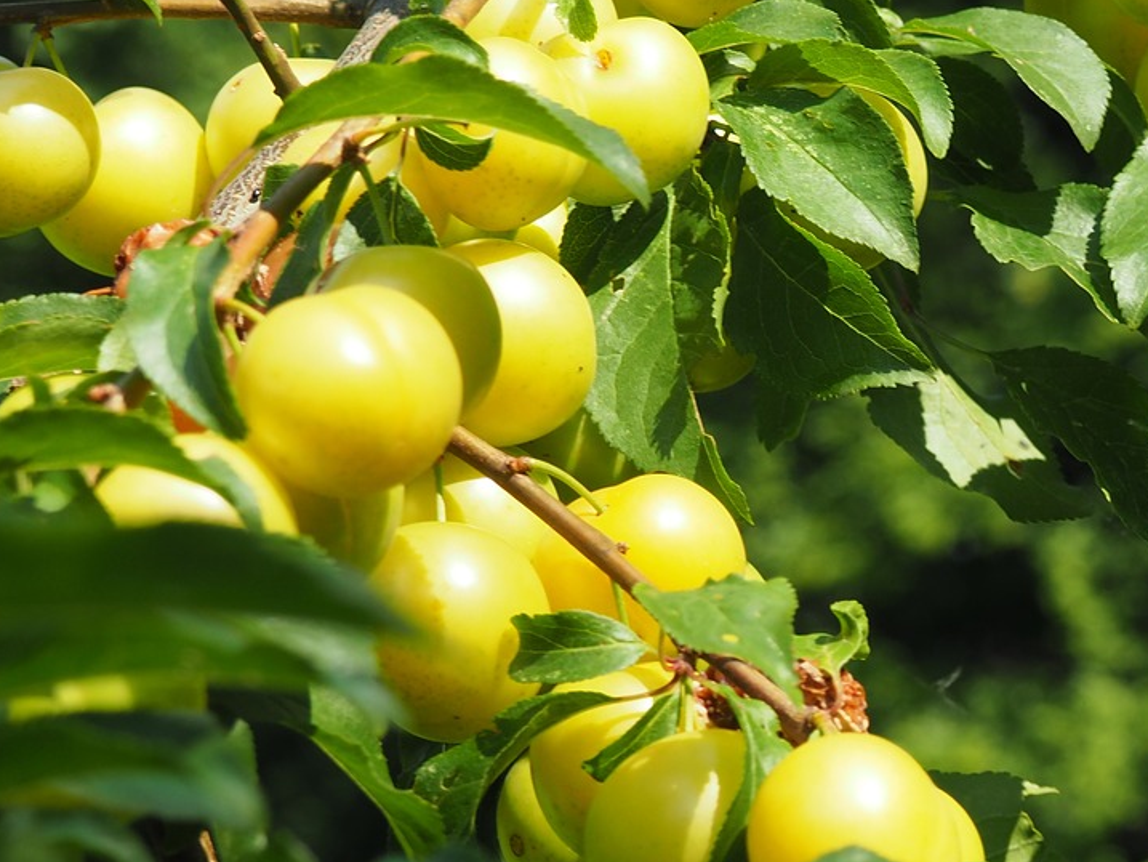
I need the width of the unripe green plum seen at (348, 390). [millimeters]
~27 mm.
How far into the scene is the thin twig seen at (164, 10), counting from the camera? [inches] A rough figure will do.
~18 in.
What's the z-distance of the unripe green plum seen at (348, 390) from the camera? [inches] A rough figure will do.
~13 in.
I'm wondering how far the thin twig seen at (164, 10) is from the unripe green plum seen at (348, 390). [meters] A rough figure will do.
~0.13 m.
